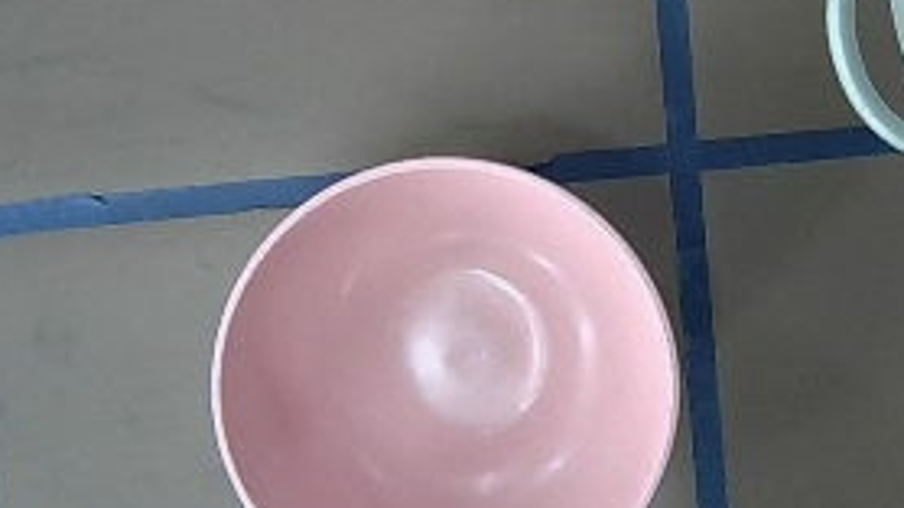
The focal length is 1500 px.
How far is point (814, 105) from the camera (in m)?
0.478
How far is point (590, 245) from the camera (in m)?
0.440
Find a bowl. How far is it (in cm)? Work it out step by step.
Position in the image: (450, 385)
Edge pixels: (212, 390), (678, 390)
Size in pixels = 678 - 212 = 466 px
Actual size ≈ 13.4 cm
Depth = focal length × actual size / size in pixels = 1500 × 13.4 / 466 = 43.1 cm
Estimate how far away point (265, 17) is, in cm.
47.7
